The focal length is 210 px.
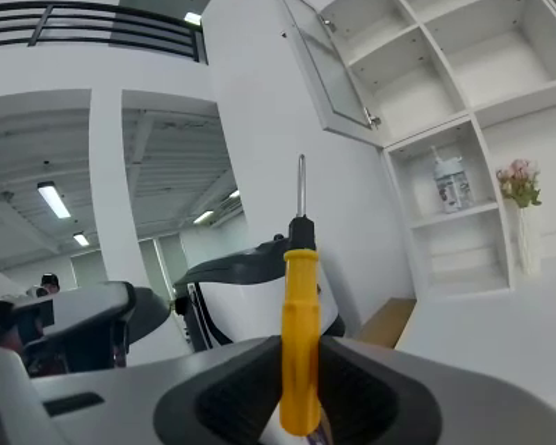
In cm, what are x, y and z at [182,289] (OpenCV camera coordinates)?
(-42.7, 29.5, 87.1)

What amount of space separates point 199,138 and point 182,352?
2.63 metres

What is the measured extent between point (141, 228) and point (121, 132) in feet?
15.87

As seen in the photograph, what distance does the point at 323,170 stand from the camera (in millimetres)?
1033

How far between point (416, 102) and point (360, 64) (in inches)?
10.78

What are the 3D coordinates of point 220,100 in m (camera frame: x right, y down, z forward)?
(-0.504, -1.038, 1.646)

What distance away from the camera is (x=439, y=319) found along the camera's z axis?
1.391ft

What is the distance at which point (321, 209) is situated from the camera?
1.08 m

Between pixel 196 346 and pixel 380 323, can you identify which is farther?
pixel 196 346

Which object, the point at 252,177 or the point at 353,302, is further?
the point at 252,177

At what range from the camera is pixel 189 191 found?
4276 mm

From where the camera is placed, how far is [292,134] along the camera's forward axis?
114.2 cm

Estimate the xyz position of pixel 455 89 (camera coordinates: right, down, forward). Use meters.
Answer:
(0.501, -0.396, 0.428)

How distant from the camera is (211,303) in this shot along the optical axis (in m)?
0.72

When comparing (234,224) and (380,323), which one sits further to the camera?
(234,224)

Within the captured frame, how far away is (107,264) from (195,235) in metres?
5.29

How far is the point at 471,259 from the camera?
0.59 m

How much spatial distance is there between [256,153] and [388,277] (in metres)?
1.11

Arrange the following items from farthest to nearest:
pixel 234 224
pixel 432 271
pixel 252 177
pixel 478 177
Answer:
pixel 234 224, pixel 252 177, pixel 432 271, pixel 478 177

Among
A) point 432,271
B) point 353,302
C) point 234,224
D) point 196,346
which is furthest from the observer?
point 234,224

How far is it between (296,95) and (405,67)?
0.60 metres

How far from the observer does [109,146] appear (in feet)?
3.53

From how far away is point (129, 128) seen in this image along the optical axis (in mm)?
1859
